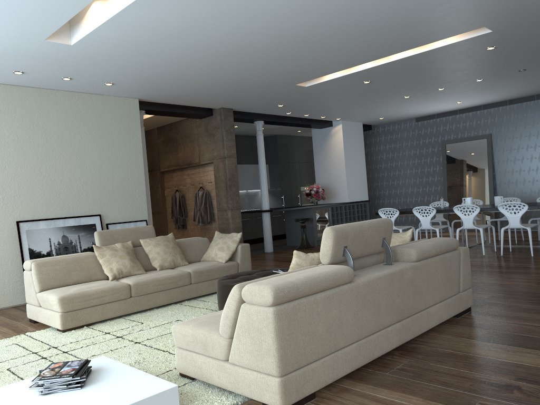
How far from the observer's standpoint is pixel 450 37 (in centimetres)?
609

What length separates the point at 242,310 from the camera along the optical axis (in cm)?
263

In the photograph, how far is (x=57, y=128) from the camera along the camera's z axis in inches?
267

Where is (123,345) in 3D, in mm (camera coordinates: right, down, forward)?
(-1253, 1217, 3989)

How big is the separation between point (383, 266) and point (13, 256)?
5.12 m

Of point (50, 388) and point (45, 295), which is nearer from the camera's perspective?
point (50, 388)

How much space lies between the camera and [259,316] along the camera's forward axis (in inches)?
99.7

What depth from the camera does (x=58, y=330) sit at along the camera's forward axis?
4645 millimetres

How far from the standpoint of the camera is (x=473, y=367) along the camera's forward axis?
2.96 metres

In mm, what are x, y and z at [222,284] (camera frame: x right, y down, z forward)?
(-480, 825, 4705)

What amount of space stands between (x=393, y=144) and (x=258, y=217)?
4198 millimetres

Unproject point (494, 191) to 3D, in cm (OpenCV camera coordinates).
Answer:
(528, -27, 1101)

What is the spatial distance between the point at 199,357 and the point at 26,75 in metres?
4.83

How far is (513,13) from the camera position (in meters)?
5.17

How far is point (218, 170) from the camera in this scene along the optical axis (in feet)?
30.1

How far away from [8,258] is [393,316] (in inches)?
207

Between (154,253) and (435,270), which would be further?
(154,253)

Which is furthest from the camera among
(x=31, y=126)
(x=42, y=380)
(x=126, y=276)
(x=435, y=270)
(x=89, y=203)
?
(x=89, y=203)

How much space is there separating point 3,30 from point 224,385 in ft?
13.2

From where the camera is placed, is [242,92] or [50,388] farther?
[242,92]

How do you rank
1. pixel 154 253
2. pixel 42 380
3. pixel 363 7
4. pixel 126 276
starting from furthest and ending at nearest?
pixel 154 253 → pixel 126 276 → pixel 363 7 → pixel 42 380

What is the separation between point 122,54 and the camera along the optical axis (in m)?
5.50

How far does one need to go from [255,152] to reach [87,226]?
6947 millimetres
